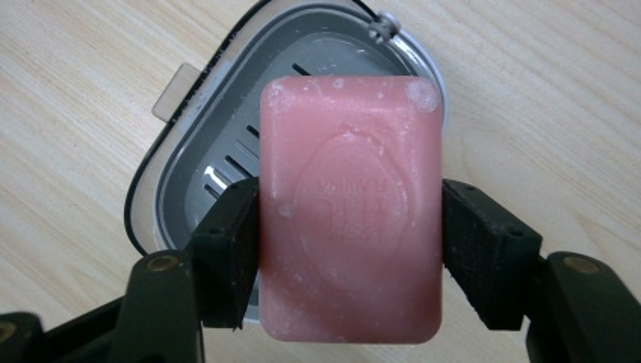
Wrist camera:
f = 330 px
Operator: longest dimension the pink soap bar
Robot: 70 millimetres
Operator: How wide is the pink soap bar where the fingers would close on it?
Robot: 48 millimetres
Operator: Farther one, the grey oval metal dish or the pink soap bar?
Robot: the grey oval metal dish
